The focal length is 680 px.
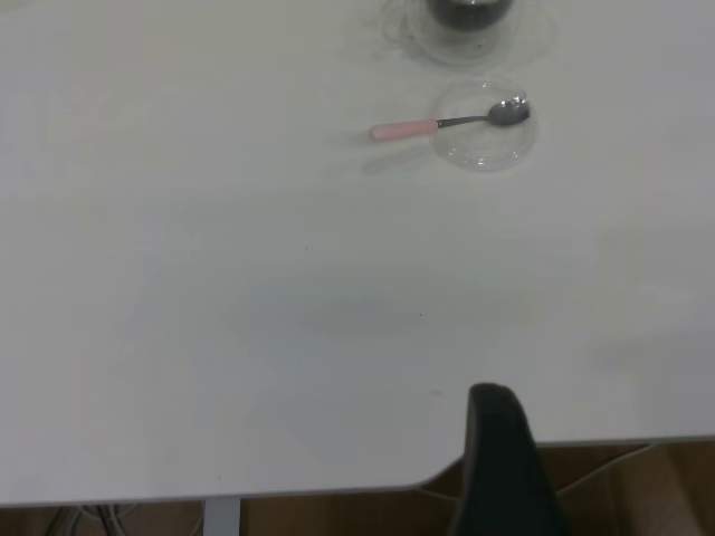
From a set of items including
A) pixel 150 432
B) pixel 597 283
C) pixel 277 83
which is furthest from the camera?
pixel 277 83

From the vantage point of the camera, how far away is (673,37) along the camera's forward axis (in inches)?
23.83

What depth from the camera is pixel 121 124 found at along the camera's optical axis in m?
0.57

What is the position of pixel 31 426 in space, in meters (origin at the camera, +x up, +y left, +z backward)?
(-0.101, 0.225, -0.467)

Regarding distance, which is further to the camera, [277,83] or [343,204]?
[277,83]

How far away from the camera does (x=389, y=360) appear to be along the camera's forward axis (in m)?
0.48

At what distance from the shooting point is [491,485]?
0.294ft

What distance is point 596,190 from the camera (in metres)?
0.54

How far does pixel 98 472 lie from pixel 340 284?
206mm

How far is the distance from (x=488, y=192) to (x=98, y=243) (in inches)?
11.95

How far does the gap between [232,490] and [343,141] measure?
285mm

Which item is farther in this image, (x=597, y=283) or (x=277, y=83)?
(x=277, y=83)

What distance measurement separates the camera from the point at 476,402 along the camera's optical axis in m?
0.12

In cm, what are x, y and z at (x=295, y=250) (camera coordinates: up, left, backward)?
(1.9, 5.3, -52.1)

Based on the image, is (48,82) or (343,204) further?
(48,82)

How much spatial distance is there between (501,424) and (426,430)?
0.37 metres

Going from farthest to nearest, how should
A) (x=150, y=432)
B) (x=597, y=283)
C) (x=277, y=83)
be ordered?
(x=277, y=83) → (x=597, y=283) → (x=150, y=432)

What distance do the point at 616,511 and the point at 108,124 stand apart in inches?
40.04

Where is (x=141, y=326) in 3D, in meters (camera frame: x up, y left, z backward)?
(-0.036, 0.161, -0.496)

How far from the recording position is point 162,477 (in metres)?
0.45

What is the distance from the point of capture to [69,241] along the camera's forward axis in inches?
20.71

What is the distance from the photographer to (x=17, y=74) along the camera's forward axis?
23.47 inches
